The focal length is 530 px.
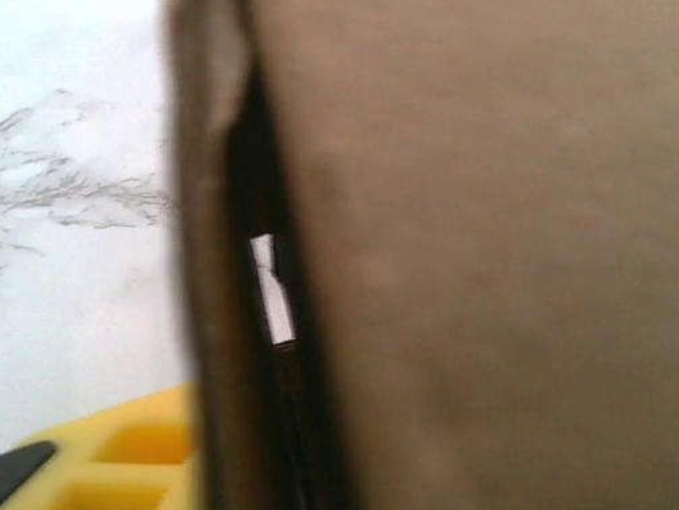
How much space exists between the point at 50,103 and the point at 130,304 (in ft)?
0.318

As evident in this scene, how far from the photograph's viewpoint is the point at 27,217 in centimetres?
19.6

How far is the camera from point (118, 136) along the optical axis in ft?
0.691

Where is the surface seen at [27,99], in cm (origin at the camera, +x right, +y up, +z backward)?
(-13.0, 6.5, -21.5)

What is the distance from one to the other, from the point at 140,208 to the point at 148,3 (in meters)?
0.106

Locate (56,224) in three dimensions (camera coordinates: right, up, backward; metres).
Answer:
(-0.106, 0.011, -0.196)

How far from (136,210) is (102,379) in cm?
6.2

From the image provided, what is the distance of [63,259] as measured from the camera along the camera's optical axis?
0.626ft

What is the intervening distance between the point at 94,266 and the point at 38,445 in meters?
0.136

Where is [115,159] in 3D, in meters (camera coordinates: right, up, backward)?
(-0.089, 0.038, -0.207)

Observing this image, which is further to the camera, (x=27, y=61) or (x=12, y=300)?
(x=27, y=61)

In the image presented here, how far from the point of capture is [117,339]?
0.596 ft

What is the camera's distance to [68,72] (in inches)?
8.69

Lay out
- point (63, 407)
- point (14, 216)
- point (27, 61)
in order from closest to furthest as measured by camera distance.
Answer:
point (63, 407)
point (14, 216)
point (27, 61)

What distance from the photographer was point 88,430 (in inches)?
2.73

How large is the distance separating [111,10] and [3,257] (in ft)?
0.402

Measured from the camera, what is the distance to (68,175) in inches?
8.00

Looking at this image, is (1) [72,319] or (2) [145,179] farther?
(2) [145,179]

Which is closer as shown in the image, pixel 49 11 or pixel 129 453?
pixel 129 453

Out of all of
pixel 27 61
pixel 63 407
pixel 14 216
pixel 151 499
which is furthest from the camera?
pixel 27 61

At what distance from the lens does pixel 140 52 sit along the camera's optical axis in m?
0.227

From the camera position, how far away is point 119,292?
0.617ft

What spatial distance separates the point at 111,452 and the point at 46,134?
0.180 metres
